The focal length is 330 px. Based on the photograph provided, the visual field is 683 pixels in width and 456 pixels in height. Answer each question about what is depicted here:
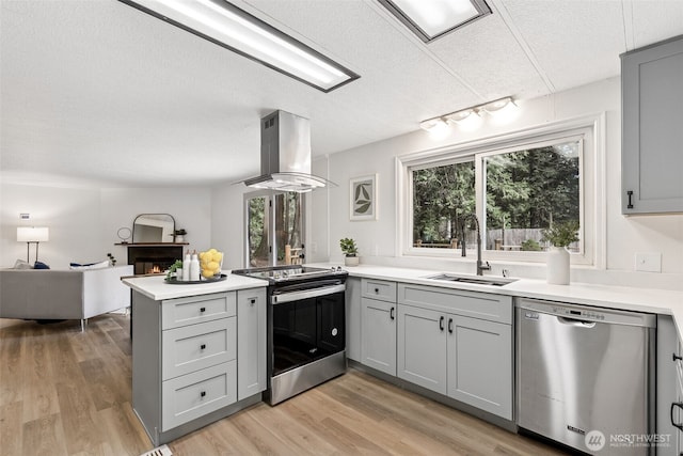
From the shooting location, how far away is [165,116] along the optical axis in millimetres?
2852

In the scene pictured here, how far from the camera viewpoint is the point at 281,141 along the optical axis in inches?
108

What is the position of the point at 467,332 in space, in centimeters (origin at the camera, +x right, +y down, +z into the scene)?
(86, 71, 221)

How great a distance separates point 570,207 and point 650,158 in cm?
70

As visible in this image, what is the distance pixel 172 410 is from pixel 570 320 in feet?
7.68

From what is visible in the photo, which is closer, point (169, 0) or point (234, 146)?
point (169, 0)

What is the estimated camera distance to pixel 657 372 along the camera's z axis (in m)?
1.58

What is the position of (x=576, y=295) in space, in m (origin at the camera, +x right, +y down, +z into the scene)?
(1.32, 0.38, 1.82)

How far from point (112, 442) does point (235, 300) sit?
1054mm

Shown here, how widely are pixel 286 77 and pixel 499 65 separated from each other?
136cm

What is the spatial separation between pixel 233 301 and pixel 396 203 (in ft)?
6.43

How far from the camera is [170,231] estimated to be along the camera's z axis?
292 inches

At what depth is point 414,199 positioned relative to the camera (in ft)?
11.4

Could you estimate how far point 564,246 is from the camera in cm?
218

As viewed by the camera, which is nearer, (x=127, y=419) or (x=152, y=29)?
(x=152, y=29)

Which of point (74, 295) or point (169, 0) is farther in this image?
point (74, 295)

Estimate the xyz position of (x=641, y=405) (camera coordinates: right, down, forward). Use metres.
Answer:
(1.47, 0.87, 1.60)

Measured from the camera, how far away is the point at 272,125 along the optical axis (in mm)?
2789

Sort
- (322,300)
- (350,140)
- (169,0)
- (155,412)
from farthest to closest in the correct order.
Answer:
(350,140)
(322,300)
(155,412)
(169,0)

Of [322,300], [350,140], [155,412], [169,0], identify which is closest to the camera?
[169,0]

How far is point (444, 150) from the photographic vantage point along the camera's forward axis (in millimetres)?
3074

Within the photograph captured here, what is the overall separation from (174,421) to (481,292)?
205 cm

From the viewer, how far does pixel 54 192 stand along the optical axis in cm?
658
